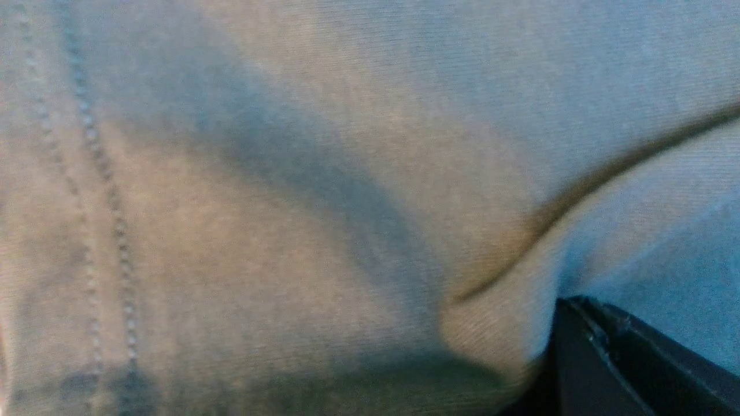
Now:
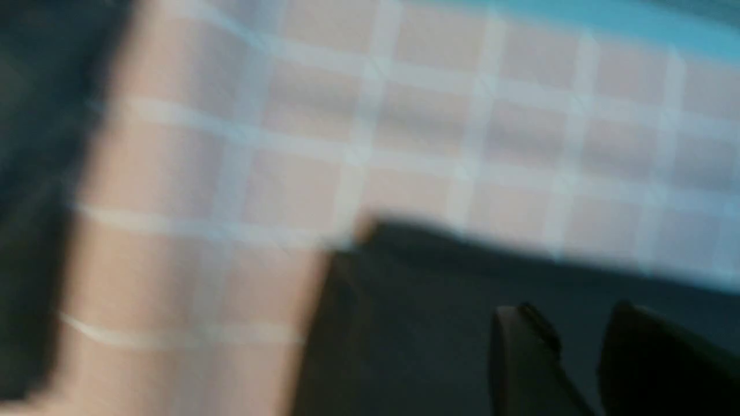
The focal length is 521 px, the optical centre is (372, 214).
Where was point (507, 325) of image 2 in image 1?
on the gripper
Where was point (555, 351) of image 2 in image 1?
on the gripper
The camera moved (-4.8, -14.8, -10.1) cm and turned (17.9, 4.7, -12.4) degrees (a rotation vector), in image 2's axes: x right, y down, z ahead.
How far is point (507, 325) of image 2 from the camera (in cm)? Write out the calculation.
In image 1: it moves with the camera, so can't triangulate
Depth ~ 10.4 cm
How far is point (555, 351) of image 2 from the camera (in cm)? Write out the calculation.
In image 1: it moves with the camera, so can't triangulate
Depth ~ 9.8 cm
